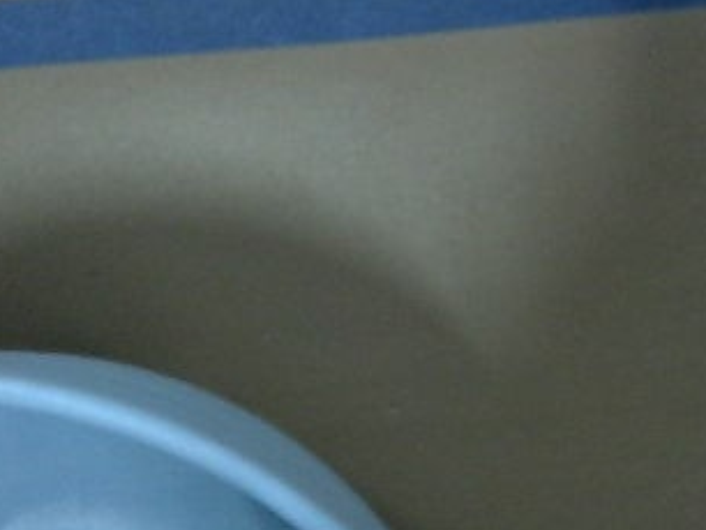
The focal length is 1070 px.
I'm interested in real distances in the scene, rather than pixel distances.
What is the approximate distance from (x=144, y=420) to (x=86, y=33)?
0.228 feet

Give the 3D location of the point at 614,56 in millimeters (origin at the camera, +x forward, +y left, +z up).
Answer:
(157, -38, 31)

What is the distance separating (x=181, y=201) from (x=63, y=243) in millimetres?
21

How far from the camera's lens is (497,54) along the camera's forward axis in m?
0.159

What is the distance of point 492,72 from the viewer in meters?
0.159

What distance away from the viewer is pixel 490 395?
17.1 cm

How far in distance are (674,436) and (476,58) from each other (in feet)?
0.223

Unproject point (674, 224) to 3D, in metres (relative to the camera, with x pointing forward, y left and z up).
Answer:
(0.162, -0.049, 0.006)

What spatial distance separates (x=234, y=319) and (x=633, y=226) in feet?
0.212

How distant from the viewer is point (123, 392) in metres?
0.125

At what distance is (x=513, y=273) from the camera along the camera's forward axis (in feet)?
0.544

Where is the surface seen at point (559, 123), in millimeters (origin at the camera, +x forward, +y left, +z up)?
(160, -31, 21)

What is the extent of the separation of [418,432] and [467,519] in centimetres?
1.8

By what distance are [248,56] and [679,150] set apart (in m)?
0.066

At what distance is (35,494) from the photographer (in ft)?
0.564

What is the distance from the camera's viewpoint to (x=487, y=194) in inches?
6.44

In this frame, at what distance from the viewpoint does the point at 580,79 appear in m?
0.158

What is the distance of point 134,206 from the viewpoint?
0.556 ft
